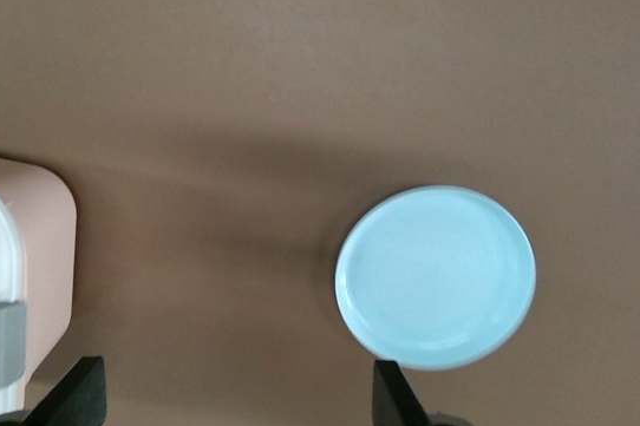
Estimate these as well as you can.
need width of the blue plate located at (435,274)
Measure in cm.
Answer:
about 18.6 centimeters
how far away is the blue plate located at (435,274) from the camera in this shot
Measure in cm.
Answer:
about 44.5 centimeters
